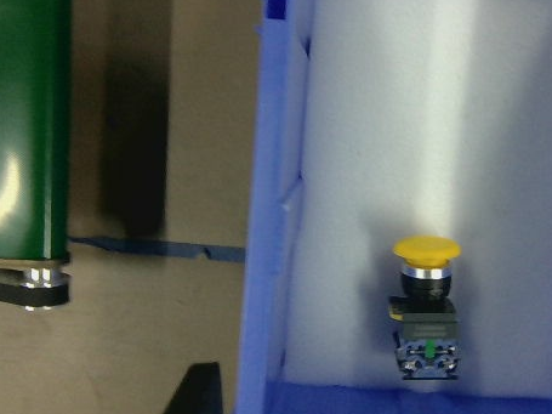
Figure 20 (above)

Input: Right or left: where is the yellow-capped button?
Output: Right
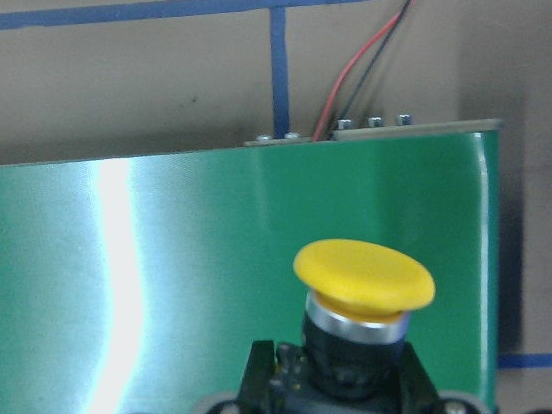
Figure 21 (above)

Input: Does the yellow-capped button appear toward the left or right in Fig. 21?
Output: Right
